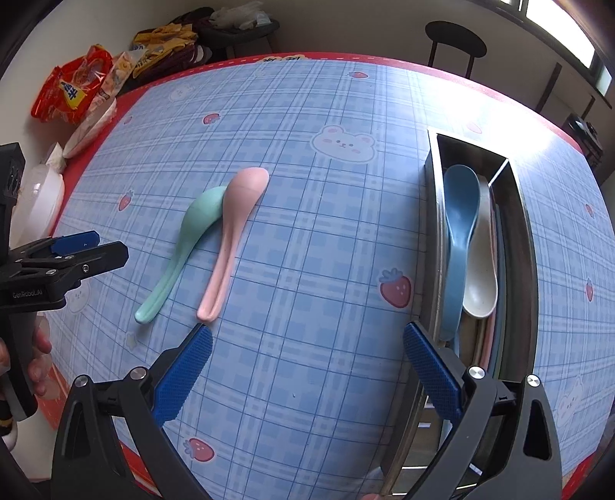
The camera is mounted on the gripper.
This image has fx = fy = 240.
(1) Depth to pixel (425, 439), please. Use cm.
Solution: It's about 11.9cm away.
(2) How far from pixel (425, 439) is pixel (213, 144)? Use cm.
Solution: About 35.5cm.
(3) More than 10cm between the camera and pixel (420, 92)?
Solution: Yes.
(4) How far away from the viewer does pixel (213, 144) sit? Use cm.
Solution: Close to 24.3cm.
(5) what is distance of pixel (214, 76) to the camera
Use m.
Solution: Close to 0.326m.
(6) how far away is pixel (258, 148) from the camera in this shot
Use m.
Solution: 0.229m, roughly.
